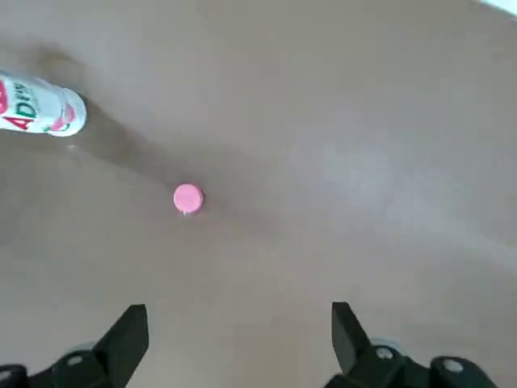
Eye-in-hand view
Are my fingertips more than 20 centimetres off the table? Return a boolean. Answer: True.
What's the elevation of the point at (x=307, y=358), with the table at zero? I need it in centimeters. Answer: 0.0 centimetres.
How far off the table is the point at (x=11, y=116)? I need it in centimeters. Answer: 11.4 centimetres.
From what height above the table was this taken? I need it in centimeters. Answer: 43.4 centimetres.
